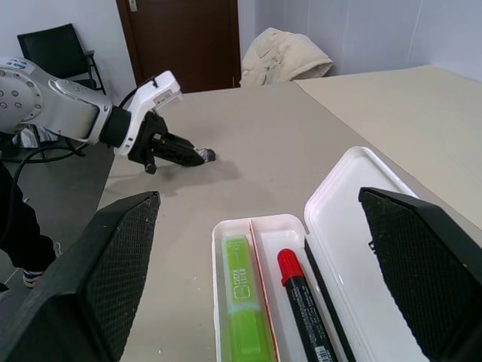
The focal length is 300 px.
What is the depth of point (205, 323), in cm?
23.7
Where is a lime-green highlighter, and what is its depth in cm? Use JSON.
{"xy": [250, 335], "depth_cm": 20.2}
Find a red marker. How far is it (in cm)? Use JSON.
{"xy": [318, 348], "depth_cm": 18.9}
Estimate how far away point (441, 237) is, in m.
0.065
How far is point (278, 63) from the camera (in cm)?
111.0
